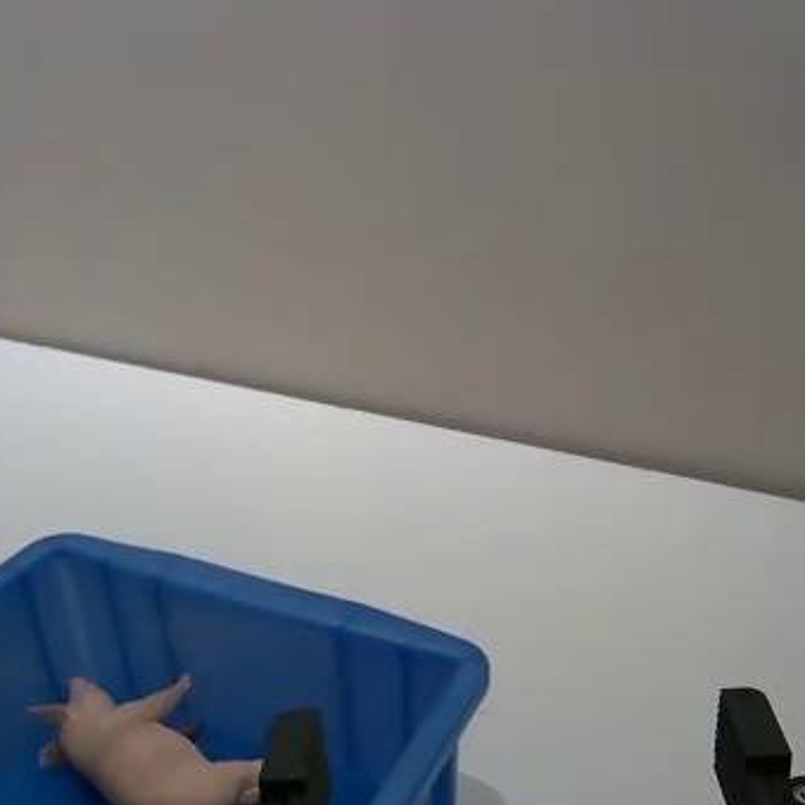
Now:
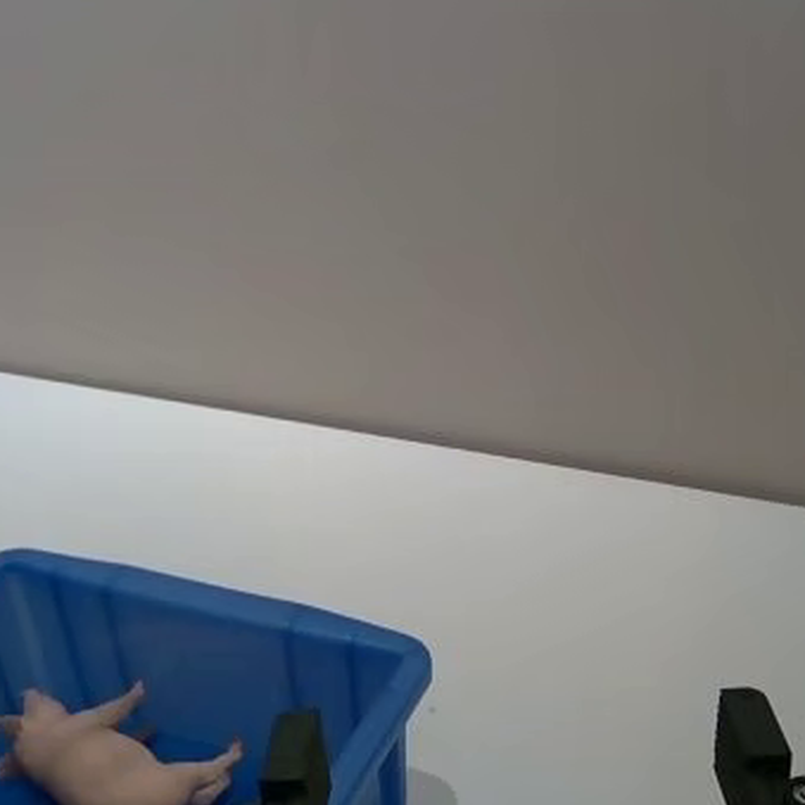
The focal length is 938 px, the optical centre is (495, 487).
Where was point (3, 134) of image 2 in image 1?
[60, 111]
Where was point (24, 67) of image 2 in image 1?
[84, 43]
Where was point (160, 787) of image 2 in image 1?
[207, 785]
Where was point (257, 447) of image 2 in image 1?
[306, 435]
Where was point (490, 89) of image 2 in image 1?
[558, 73]
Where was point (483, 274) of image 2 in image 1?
[542, 264]
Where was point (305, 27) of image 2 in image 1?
[369, 6]
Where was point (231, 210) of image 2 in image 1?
[287, 193]
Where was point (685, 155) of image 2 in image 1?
[759, 146]
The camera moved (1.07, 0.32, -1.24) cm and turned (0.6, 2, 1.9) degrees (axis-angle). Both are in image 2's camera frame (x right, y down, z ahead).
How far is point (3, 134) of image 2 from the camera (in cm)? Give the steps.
In image 1: (60, 111)
Lens distortion: small
Corrected for the turn = (60, 111) rotated by (-0.6, -2, -1.9) degrees = (9, 131)
Parallax in x = 9 - 3 = 6 px, too small to triangulate
Estimated depth ~ 55.9 cm
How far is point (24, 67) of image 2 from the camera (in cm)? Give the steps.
In image 1: (84, 43)
Lens distortion: small
Corrected for the turn = (84, 43) rotated by (-0.6, -2, -1.9) degrees = (32, 62)
Parallax in x = 32 - 24 = 8 px, too small to triangulate
Estimated depth ~ 53.3 cm
